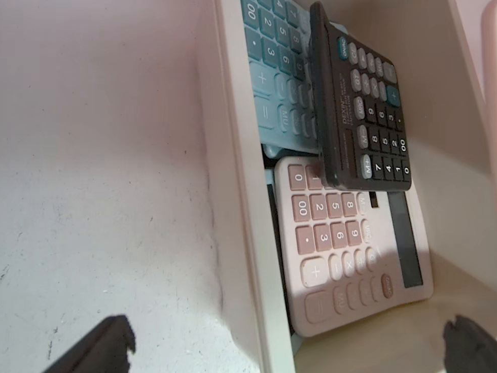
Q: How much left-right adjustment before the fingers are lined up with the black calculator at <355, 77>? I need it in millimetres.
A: Right: 56 mm.
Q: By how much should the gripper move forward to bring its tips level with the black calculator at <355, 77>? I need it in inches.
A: 7.8 in.
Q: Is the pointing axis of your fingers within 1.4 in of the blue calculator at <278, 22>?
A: No.
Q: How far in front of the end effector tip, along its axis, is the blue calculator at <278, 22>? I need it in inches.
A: 7.8 in.
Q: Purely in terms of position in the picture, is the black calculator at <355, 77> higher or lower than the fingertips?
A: Higher.
